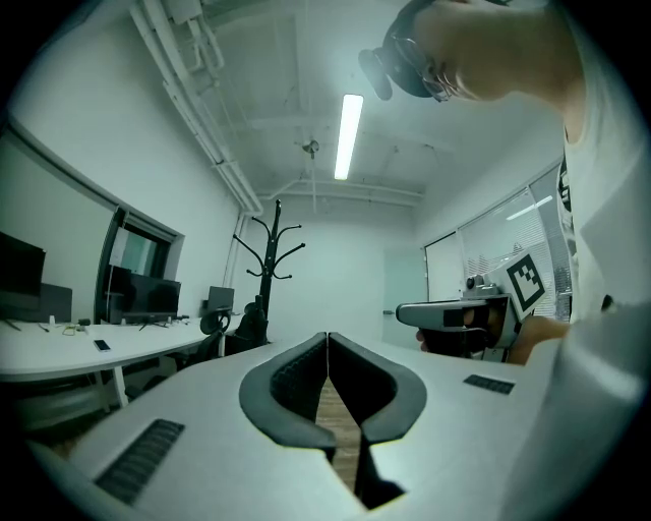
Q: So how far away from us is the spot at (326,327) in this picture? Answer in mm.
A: 2743 millimetres
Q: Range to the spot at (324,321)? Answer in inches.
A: 109 inches
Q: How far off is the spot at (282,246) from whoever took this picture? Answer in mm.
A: 3034 millimetres
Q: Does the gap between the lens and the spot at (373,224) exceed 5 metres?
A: no
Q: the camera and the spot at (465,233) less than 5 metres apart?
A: yes
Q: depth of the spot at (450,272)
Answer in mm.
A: 2296 millimetres
